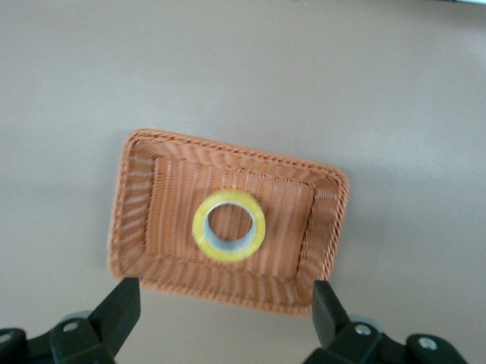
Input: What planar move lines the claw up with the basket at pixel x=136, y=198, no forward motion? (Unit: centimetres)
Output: Pointing the fingers straight at the basket calls for a shift of 16.6 cm left and 1.4 cm up.
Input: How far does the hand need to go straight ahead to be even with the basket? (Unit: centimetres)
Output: The gripper's remaining advance to be level with the basket is 31.0 cm.
